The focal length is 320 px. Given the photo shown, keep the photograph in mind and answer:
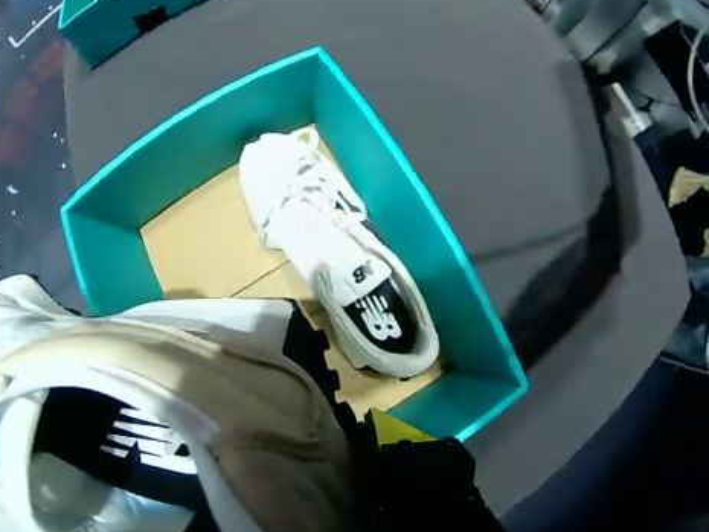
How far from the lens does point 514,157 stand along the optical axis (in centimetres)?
41.9

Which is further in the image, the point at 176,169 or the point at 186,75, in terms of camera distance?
the point at 186,75

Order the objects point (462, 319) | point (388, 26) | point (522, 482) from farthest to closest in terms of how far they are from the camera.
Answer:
point (388, 26) → point (522, 482) → point (462, 319)

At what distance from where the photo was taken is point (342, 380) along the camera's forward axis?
35.7 cm

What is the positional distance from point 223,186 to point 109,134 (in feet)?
0.81

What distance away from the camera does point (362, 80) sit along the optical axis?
1.346 feet

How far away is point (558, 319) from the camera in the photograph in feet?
1.30

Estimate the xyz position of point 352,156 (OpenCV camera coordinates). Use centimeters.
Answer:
(-0.2, -11.5, 32.6)

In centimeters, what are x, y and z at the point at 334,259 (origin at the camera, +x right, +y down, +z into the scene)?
(-1.7, -0.5, 27.9)

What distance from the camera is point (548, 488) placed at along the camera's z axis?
0.37 meters

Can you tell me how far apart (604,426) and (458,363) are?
365mm

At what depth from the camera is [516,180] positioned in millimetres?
414

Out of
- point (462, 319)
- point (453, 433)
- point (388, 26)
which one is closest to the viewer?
point (453, 433)

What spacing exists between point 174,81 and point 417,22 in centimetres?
41.0

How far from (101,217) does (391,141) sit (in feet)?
1.01

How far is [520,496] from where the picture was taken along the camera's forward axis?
0.36 m

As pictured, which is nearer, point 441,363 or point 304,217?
point 304,217

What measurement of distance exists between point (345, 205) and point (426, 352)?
0.512ft

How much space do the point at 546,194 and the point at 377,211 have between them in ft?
0.91

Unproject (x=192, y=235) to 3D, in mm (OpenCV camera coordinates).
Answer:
(-196, -40, 358)

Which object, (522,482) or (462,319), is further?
(522,482)

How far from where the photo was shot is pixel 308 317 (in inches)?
14.20

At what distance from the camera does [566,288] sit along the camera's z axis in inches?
15.89
